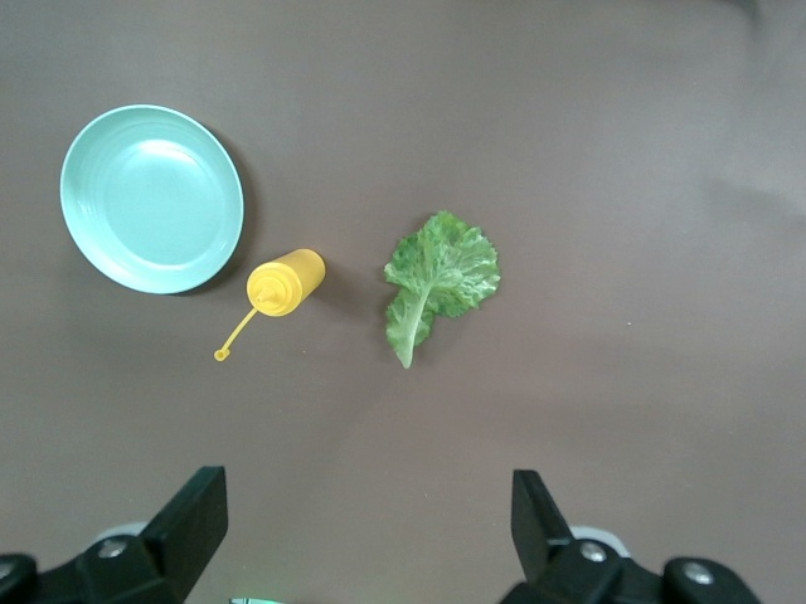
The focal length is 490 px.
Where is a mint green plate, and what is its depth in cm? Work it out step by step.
Pixel: (153, 196)
Edges: (152, 106), (152, 293)
Span in pixels = 293 - 106 = 187 px
True span: about 20.0 cm
Depth = focal length * true span / span in pixels = 490 * 20.0 / 187 = 52.4 cm
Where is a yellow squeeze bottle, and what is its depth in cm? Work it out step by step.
Pixel: (287, 283)
Edges: (248, 279), (274, 316)
Span in pixels = sqrt((274 - 248)^2 + (316 - 279)^2) = 45 px
True span: about 3.8 cm
Depth = focal length * true span / span in pixels = 490 * 3.8 / 45 = 41.4 cm
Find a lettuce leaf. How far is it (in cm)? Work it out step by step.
Pixel: (440, 281)
Edges: (387, 319), (483, 236)
Span in pixels = sqrt((483 - 387)^2 + (319 - 236)^2) = 127 px
True span: about 14.1 cm
Depth = focal length * true span / span in pixels = 490 * 14.1 / 127 = 54.4 cm
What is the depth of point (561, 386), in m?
0.580
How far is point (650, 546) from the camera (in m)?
0.623
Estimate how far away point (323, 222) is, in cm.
54.7
